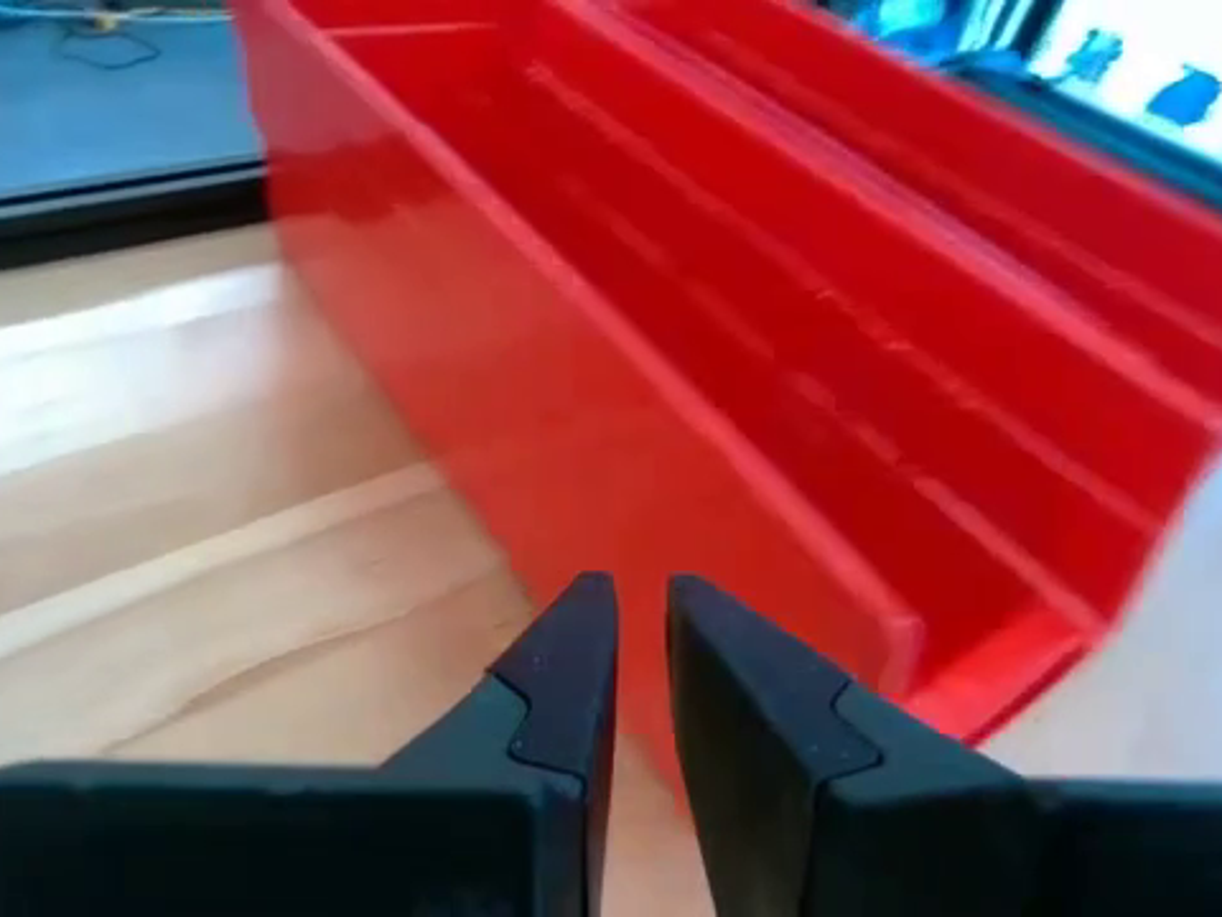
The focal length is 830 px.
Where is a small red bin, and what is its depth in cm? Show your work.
Position in the image: (800, 352)
Edge pixels: (268, 147), (1130, 588)
Apparent size = √((1130 - 268)² + (588 - 147)²) = 968 px
Real size ≈ 27.5 cm
Distance = focal length × real size / apparent size = 830 × 27.5 / 968 = 23.6 cm
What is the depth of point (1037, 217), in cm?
26.4
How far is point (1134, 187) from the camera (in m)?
0.241
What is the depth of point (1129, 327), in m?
0.249
